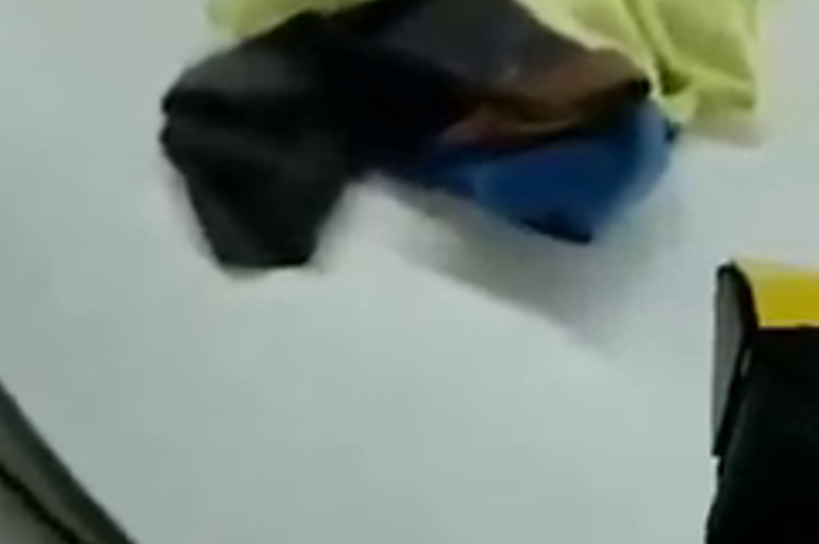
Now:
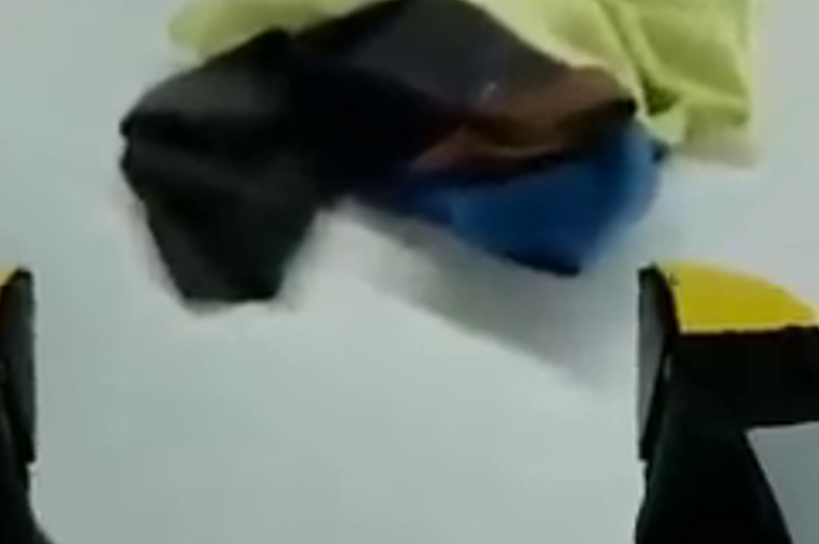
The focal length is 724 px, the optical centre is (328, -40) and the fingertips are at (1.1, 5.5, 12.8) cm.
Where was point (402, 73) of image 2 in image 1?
[431, 54]
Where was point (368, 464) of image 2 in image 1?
[394, 421]
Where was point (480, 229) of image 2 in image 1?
[501, 199]
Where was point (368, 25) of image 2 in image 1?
[398, 8]
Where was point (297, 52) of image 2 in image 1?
[330, 33]
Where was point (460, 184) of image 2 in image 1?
[483, 157]
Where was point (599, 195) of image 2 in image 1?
[613, 169]
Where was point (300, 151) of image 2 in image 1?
[333, 128]
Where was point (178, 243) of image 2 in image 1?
[217, 213]
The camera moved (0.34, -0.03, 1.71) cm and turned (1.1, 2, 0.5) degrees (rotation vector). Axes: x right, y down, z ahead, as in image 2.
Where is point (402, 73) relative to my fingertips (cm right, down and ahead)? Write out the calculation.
Match in image 1: (431, 54)
Lens distortion: small
With the camera's turn undone = (431, 54) rotated by (-1.1, -2, -0.5) degrees = (406, 67)
Shift in y = 67 - 73 = -6 px, too small to triangulate
Depth by eye ≈ 27.0 cm
Right of the camera = (x - centre x) · depth / focal length = (402 - 328) · 27.0 / 724 = 2.8 cm
Down from the camera = (y - centre y) · depth / focal length = (73 - (-40)) · 27.0 / 724 = 4.2 cm
Offset = (right, down, depth) - fingertips = (2.8, 4.2, 27.0) - (1.1, 5.5, 12.8) = (1.7, -1.3, 14.2) cm
Would closing now pinch that exact spot? no
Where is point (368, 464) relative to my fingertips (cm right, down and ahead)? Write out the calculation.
Match in image 1: (394, 421)
Lens distortion: too large to triangulate
Depth by eye ≈ 19.4 cm
Right of the camera ≈ 1.3 cm
Down from the camera ≈ 16.5 cm
Offset = (right, down, depth) - fingertips = (1.3, 16.5, 19.4) - (1.1, 5.5, 12.8) = (0.2, 11.0, 6.6) cm
Would closing now pinch that exact spot? no
